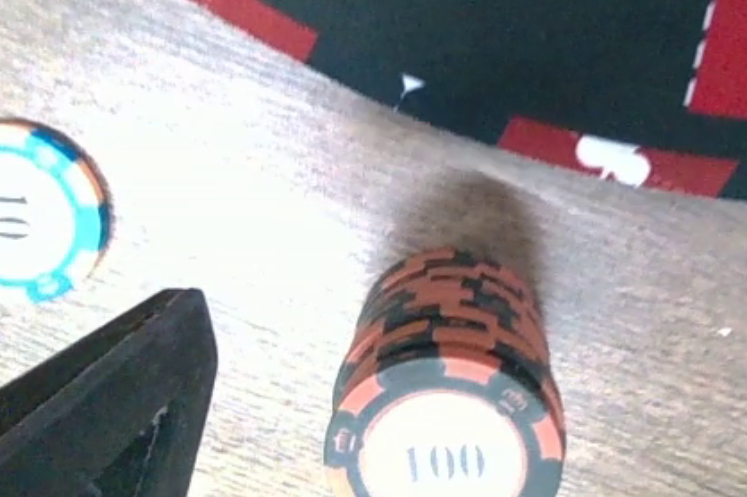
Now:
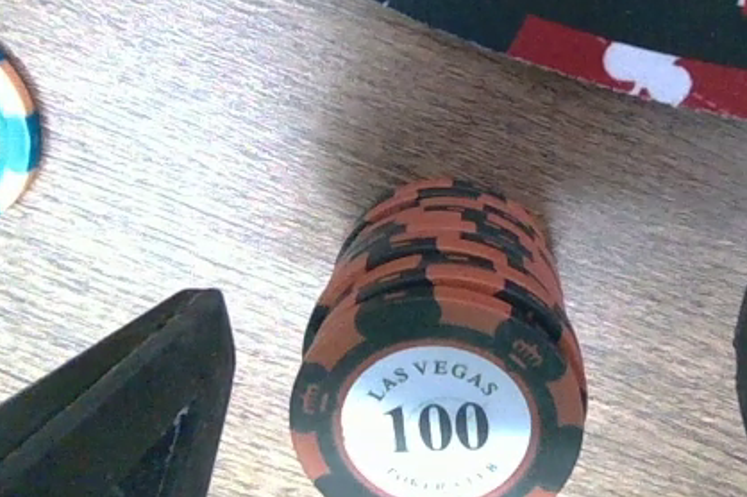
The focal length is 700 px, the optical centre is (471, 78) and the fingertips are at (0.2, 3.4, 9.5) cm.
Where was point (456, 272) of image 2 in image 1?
[456, 334]
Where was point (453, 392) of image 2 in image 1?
[456, 433]
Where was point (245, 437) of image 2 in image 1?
[279, 477]
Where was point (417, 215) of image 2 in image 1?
[424, 284]
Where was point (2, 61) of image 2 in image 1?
[79, 160]
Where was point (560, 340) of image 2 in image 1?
[541, 389]
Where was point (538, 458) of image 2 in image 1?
[526, 487]
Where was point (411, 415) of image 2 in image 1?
[423, 453]
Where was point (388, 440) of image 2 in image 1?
[406, 473]
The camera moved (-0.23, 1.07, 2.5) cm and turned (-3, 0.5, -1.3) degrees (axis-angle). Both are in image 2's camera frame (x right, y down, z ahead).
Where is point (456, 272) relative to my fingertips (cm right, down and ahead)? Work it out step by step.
In image 1: (456, 334)
Lens distortion: small
Without the rotation = (456, 334) rotated by (3, -0.5, 1.3) degrees = (445, 293)
Shift in y = 293 - 272 = 21 px
Pixels from centre = 293 - 78 = 215 px
Depth = (focal length * move down - pixels from centre * move ahead) / shift = (700 * 1.07 - 215 * 2.5) / 21 = (749 - 537.5) / 21 = 211.5 / 21 = 10.1 cm
Right of the camera = (x - centre x) * depth / focal length = (456 - 471) * 10.1 / 700 = -0.2 cm
Down from the camera = (y - centre y) * depth / focal length = (272 - 78) * 10.1 / 700 = 2.8 cm
From the fingertips = (right, down, depth) - fingertips = (-0.2, 2.8, 10.1) - (0.2, 3.4, 9.5) = (-0.4, -0.6, 0.6) cm
Is that point where the fingertips would close? maybe
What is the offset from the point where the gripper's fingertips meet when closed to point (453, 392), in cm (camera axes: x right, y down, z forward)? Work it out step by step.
In image 1: (456, 433)
Lens distortion: small
Without the rotation = (456, 433) rotated by (3, -0.5, 1.3) degrees = (443, 388)
Shift in x = 443 - 453 = -10 px
Pixels from centre = 443 - 471 = -28 px
Depth = (focal length * move right - pixels from centre * move ahead) / shift = (700 * (-0.23) - (-28) * 2.5) / (-10) = (-161 - (-70)) / (-10) = -91 / (-10) = 9.1 cm
Right of the camera = (x - centre x) * depth / focal length = (453 - 471) * 9.1 / 700 = -0.2 cm
Down from the camera = (y - centre y) * depth / focal length = (392 - 78) * 9.1 / 700 = 4.1 cm
From the fingertips = (right, down, depth) - fingertips = (-0.2, 4.1, 9.1) - (0.2, 3.4, 9.5) = (-0.4, 0.7, -0.4) cm
Is that point where the fingertips would close? yes
